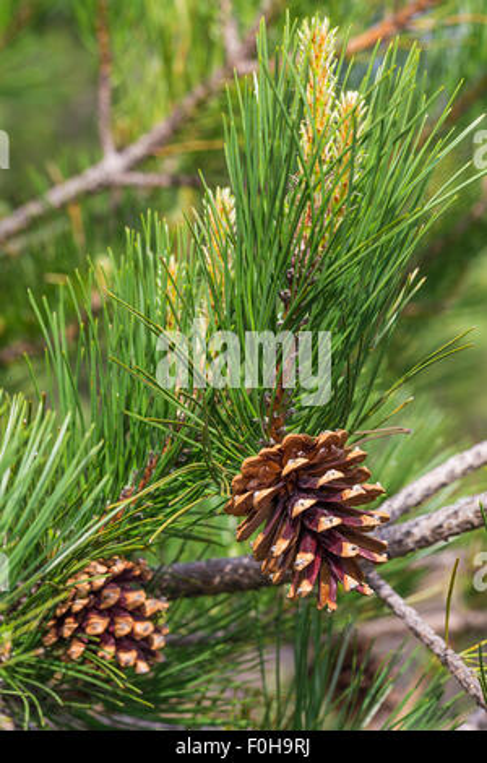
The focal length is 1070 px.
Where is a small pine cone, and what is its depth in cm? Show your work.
Position in the image: (310, 513)
Endpoints: (283, 440), (335, 607)
Apparent size = √((335 - 283)² + (607 - 440)²) = 175 px
True size ≈ 6.5 cm
Depth = focal length × true size / apparent size = 1070 × 6.5 / 175 = 39.7 cm
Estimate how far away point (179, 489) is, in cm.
43.8
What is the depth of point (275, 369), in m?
0.40
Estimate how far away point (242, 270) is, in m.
0.39
